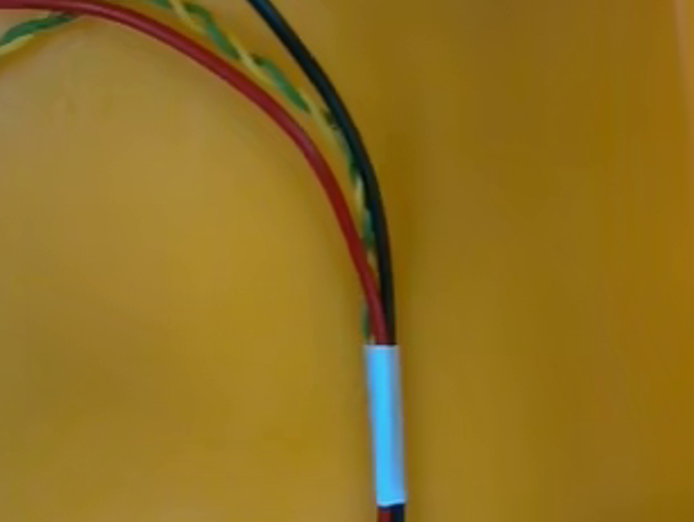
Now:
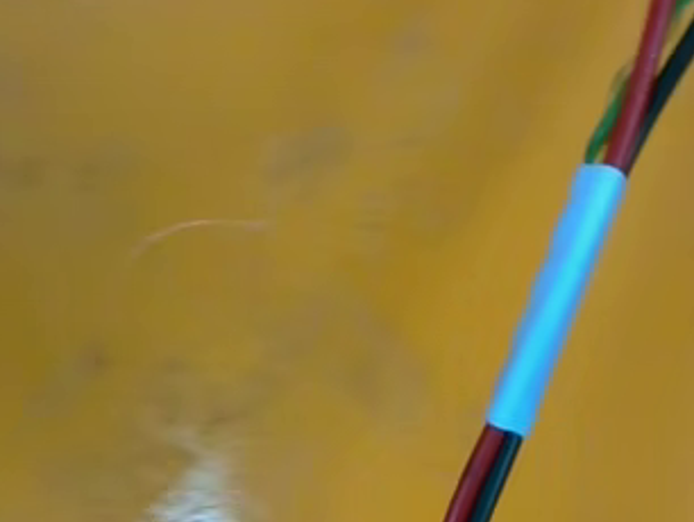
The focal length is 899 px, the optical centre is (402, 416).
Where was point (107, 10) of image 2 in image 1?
out of view
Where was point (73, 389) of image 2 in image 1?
out of view
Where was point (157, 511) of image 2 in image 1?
out of view
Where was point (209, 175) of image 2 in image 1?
out of view
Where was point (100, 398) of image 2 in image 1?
out of view
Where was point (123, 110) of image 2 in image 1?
out of view
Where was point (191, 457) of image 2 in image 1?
out of view
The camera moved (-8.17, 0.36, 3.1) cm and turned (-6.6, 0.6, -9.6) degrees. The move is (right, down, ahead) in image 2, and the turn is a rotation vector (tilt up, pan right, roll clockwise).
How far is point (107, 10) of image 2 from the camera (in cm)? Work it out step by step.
In image 1: out of view, so can't triangulate
Depth ≈ 9.2 cm
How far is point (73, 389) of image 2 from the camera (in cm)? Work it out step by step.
In image 1: out of view, so can't triangulate
Depth ≈ 11.5 cm
